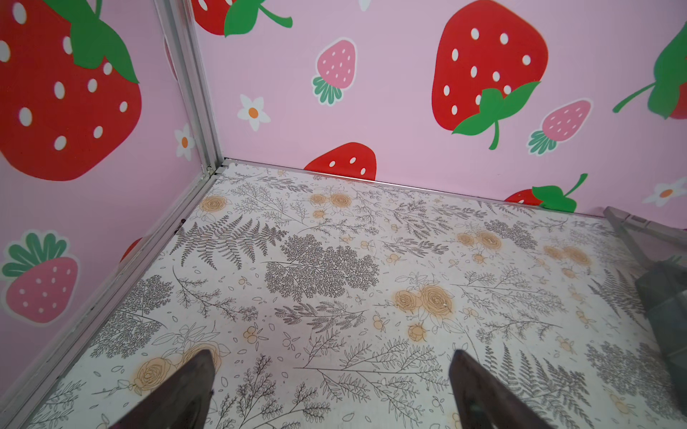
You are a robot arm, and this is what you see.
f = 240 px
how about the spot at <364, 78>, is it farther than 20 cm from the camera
yep
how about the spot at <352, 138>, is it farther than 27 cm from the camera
yep
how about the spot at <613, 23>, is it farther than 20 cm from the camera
yep
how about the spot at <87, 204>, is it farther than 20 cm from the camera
yep
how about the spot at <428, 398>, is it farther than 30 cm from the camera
nope
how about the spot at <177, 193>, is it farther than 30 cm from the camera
yep
